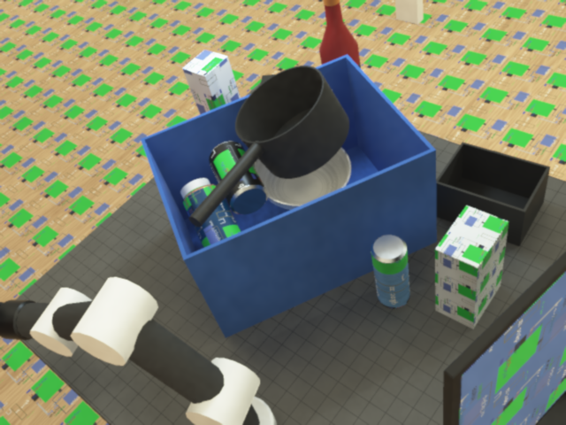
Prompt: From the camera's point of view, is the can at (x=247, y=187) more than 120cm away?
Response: No.

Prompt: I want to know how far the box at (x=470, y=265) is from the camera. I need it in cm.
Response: Around 80.4cm.

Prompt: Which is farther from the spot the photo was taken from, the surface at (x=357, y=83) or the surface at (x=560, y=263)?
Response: The surface at (x=357, y=83).

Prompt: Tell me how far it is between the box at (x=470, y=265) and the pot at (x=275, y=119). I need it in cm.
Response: Around 45.0cm.

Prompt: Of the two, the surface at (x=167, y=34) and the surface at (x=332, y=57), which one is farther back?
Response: The surface at (x=167, y=34).

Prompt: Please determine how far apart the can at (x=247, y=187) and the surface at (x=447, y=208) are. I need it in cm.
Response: Around 35.8cm.

